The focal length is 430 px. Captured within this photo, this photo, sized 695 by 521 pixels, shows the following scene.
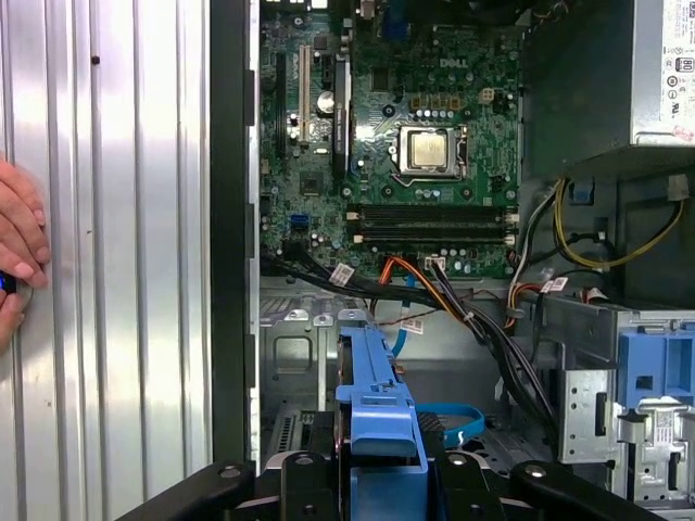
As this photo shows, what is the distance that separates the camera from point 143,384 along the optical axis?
41.7cm

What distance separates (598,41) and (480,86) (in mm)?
116

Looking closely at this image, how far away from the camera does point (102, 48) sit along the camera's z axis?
0.41 m

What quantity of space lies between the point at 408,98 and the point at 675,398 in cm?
31.5

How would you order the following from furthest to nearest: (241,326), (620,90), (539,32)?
(539,32), (620,90), (241,326)

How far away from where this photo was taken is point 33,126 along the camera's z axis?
1.322 feet

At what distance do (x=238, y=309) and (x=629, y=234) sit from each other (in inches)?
14.85

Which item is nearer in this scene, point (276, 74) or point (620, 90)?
point (620, 90)

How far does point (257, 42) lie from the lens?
0.25m

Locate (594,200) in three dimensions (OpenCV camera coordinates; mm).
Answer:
(249, -67, 427)

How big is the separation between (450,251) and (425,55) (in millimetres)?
185

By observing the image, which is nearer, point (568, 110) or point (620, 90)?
point (620, 90)

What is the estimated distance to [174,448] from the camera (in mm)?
421

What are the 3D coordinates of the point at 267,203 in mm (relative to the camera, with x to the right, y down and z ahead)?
(-72, -58, 397)

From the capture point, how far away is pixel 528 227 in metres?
0.41

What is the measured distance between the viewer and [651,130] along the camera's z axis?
270 mm

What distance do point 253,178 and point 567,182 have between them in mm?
305

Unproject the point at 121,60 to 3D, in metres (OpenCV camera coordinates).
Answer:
(-0.214, -0.198, 0.407)

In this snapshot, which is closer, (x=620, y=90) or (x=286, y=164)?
(x=620, y=90)

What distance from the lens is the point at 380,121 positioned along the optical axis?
0.40 m

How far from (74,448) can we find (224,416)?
0.897 ft

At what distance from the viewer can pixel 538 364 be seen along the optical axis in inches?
15.43

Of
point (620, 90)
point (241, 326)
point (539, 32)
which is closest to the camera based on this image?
point (241, 326)
